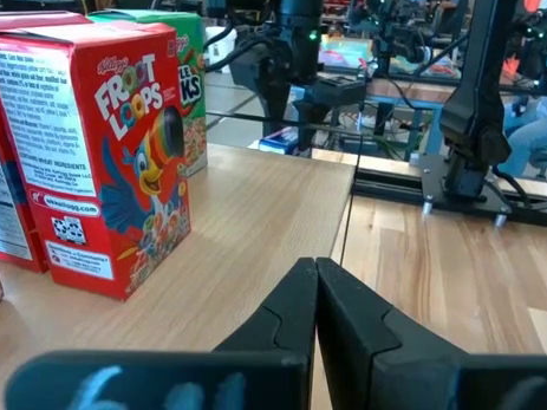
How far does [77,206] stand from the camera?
0.553ft

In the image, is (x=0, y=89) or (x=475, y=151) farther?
(x=475, y=151)

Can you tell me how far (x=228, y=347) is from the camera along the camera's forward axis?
5.8cm

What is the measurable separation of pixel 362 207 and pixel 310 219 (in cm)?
35.0

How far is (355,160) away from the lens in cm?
74.9

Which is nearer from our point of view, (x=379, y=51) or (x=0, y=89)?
(x=0, y=89)

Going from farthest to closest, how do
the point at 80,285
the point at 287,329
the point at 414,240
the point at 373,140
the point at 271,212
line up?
the point at 373,140
the point at 414,240
the point at 271,212
the point at 80,285
the point at 287,329

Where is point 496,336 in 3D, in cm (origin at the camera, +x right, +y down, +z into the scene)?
(22.4, 13.1, 37.2)

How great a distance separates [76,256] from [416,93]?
1.59m

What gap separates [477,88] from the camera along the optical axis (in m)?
0.51

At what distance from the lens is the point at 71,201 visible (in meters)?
0.17

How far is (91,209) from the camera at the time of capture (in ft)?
0.55

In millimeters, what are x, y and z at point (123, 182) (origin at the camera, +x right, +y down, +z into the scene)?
(-67, -10, 174)

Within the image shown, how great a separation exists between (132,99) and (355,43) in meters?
1.87

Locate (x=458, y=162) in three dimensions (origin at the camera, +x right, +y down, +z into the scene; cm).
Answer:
(28.6, -6.5, 58.0)

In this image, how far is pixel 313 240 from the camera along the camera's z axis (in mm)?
249

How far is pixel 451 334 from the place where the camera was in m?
0.37

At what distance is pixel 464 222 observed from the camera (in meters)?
0.57

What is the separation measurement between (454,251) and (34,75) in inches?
19.72

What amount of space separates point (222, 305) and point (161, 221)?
0.06 m

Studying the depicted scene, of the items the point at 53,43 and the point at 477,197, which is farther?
the point at 477,197

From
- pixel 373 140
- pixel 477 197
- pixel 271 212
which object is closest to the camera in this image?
pixel 271 212

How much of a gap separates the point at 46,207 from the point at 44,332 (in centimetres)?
5.7
